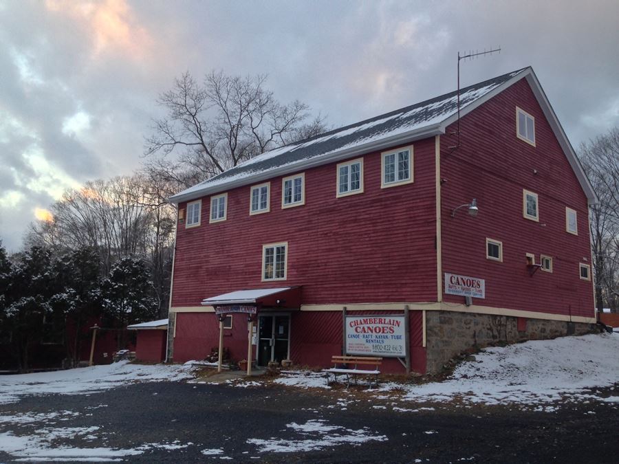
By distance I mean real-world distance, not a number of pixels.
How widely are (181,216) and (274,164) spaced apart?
17.0ft

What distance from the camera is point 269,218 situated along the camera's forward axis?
2061 centimetres

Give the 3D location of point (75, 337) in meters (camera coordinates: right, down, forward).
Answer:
(-12.24, 5.52, 29.41)

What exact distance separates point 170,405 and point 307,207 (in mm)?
8543

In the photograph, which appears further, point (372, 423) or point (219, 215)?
point (219, 215)

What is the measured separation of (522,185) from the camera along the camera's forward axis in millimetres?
19453

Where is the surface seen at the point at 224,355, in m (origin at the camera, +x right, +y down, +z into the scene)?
(-3.13, 4.56, 20.67)

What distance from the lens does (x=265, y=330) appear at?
1984 cm

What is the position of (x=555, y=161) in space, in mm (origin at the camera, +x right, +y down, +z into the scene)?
(9424, -2715, 21500)

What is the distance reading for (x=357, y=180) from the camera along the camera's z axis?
709 inches

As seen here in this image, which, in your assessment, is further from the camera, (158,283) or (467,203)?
(158,283)

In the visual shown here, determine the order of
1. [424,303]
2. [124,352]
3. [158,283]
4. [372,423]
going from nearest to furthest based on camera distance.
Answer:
[372,423] < [424,303] < [124,352] < [158,283]

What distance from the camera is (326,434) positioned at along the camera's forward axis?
9133mm

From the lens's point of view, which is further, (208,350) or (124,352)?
(124,352)

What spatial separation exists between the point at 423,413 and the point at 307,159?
10.6m

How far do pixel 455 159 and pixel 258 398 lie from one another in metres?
8.89

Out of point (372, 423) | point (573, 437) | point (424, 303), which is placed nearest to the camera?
point (573, 437)

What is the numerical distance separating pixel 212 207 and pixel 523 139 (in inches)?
484

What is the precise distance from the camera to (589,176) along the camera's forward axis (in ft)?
123

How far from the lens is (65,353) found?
29.9 meters

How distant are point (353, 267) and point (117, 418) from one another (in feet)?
27.6

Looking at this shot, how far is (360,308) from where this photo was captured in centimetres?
1683

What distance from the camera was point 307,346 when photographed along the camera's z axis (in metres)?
18.2
